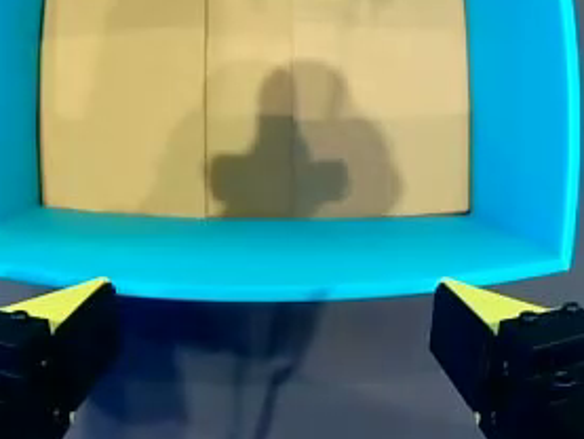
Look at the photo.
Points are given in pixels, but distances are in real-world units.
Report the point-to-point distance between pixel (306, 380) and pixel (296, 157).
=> ~20.1cm
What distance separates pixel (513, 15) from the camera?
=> ~24.4cm
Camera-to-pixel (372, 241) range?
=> ~28.9cm
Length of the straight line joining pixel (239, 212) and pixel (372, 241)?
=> ~11.1cm
